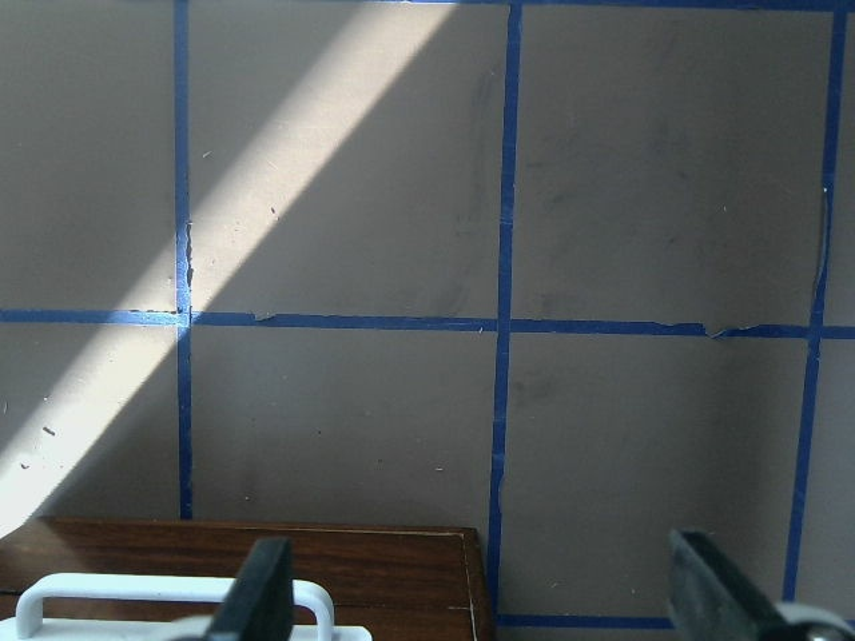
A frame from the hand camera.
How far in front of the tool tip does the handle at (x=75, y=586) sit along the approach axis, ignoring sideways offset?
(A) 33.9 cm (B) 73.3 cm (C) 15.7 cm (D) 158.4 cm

C

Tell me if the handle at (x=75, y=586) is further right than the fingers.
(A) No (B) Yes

A

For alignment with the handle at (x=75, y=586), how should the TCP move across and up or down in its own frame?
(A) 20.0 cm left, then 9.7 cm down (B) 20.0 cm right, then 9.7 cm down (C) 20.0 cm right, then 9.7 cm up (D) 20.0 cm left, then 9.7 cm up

A

